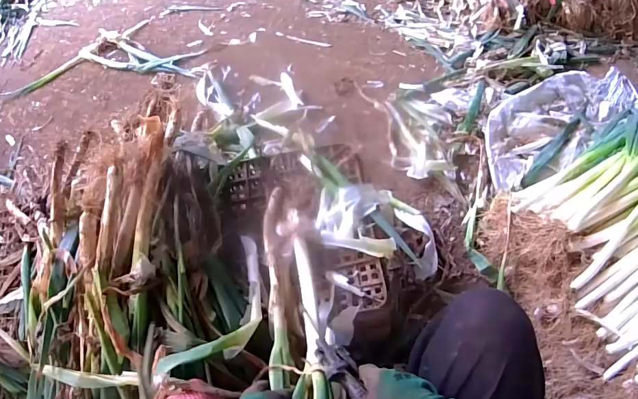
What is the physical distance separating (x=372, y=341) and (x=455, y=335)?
41.7 cm

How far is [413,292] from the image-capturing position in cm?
96.6

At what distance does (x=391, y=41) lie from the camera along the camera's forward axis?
1449mm

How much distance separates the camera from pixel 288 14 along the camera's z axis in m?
1.587

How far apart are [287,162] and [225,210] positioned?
6.61 inches

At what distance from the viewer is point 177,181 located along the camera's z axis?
2.733 ft

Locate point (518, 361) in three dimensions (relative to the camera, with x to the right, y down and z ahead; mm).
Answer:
(241, 192, 441)

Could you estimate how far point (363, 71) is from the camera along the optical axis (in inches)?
54.43

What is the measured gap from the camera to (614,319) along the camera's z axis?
2.268 feet

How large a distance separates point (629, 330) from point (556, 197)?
15.17 inches

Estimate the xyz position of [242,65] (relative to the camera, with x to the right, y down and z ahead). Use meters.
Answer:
(-0.270, -0.479, 1.427)

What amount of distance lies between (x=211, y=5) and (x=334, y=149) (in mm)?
1244

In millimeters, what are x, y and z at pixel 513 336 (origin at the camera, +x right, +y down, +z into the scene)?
(234, 162, 448)

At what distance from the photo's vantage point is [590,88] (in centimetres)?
129.1

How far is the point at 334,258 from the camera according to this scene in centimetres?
77.5

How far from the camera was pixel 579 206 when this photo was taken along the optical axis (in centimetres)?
83.9
